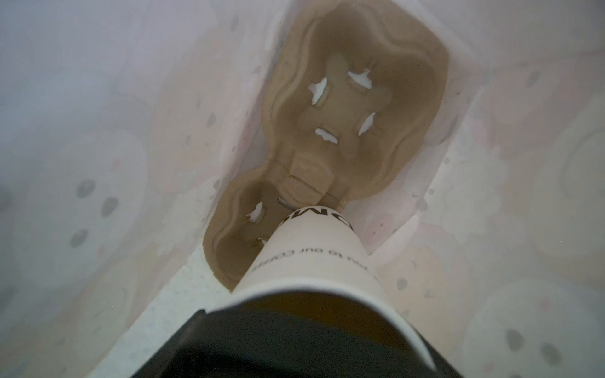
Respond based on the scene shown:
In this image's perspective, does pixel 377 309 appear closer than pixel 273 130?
Yes

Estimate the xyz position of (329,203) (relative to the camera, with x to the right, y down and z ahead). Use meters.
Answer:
(0.024, 0.004, 0.155)

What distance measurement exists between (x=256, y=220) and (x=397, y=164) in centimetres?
11.3

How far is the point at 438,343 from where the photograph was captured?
15.8 centimetres

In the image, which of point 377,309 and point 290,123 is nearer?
point 377,309

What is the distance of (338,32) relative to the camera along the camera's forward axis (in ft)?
0.431

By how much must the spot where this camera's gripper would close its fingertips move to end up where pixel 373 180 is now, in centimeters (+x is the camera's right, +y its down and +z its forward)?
(5.4, -6.2, 5.6)

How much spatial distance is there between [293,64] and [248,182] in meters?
0.080

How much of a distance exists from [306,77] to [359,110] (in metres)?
0.042

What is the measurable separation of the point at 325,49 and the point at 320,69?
0.035 ft

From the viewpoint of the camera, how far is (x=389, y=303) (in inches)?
3.39

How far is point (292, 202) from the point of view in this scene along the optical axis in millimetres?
156

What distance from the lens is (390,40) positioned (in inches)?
4.97

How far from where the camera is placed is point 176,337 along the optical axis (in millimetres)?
68

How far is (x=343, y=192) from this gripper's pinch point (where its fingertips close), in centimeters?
8.5

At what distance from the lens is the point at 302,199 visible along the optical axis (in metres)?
0.155

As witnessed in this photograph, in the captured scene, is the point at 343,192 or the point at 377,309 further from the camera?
the point at 343,192

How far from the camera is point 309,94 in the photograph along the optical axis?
0.147 m

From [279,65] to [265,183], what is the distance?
7.4 centimetres

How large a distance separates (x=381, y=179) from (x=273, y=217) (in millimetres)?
85

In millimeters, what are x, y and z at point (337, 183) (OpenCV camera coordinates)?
(29, -9, 151)

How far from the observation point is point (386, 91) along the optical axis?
0.144 metres

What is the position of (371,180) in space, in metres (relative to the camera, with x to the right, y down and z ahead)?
(0.053, -0.011, 0.152)
